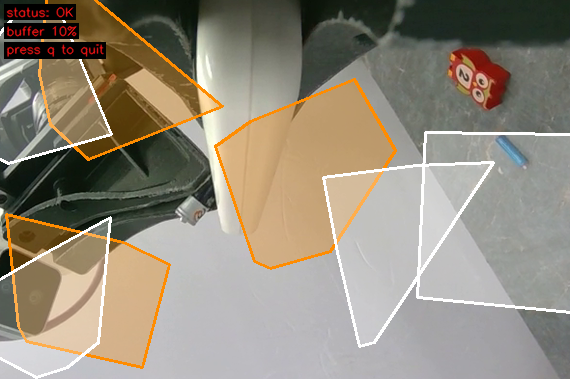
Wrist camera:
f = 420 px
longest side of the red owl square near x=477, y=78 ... 75 mm
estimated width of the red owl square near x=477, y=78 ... 49 mm
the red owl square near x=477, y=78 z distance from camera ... 458 mm
